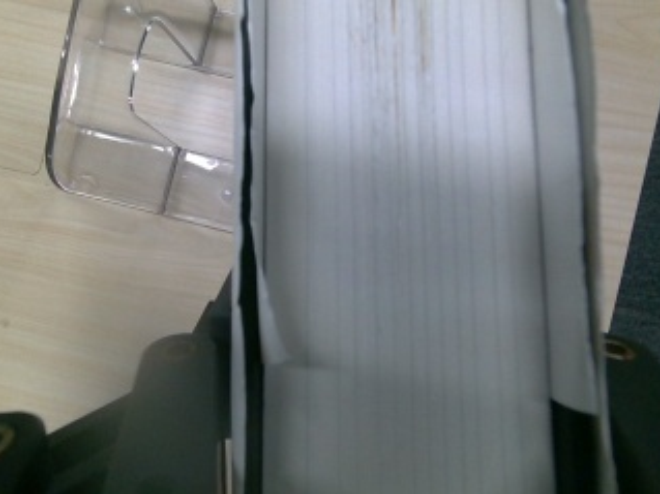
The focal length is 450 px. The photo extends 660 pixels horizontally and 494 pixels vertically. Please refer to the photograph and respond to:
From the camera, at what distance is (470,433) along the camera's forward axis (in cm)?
6.6

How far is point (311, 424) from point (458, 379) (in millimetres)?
23

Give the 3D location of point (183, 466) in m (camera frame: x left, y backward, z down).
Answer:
(0.017, -0.052, 0.026)

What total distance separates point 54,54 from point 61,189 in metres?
0.093

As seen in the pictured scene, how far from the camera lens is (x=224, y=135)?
0.299 metres

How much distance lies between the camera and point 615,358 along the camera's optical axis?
0.228 feet

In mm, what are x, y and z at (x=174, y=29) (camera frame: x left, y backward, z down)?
(105, -301, -146)

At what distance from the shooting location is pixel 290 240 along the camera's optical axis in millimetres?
69

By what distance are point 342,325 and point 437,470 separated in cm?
2.5

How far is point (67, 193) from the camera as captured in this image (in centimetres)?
30.6

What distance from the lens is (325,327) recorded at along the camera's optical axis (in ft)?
0.223

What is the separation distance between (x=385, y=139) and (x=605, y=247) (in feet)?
0.903

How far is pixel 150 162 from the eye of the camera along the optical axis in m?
0.302

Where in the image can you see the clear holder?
(137, 135)

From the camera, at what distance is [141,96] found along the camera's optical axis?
0.991ft

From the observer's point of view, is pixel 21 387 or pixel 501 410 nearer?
pixel 501 410

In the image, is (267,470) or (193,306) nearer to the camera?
(267,470)
